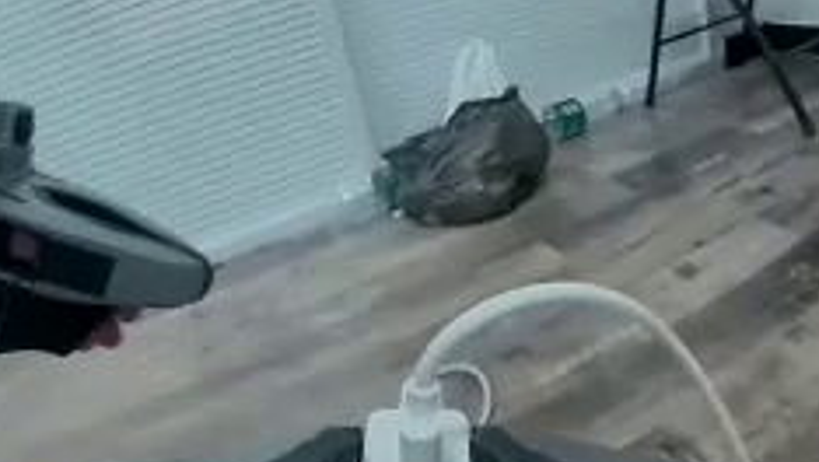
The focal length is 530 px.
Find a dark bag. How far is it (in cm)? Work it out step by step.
Pixel: (463, 176)
Edge pixels: (405, 210), (541, 124)
Span in the image = √((541 - 405)² + (210 - 124)²) = 161 px
Real span ≈ 32.5 cm
Depth = focal length × real span / span in the image = 530 × 32.5 / 161 = 107.0 cm
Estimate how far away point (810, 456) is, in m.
0.395
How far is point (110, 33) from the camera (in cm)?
98.1
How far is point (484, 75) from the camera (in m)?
1.099
